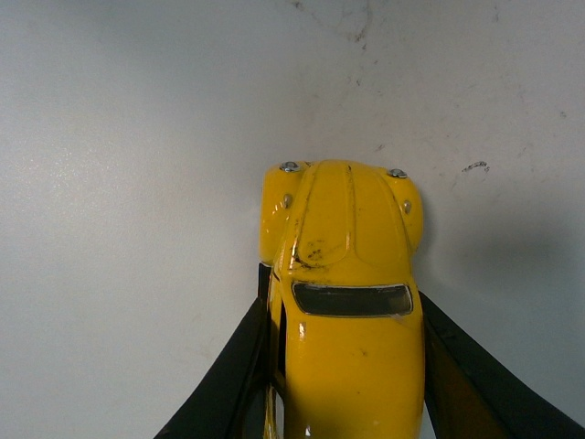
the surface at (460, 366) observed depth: 7.0 centimetres
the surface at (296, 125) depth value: 11.7 centimetres
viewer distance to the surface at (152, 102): 11.3 centimetres
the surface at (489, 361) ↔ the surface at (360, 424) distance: 2.9 centimetres
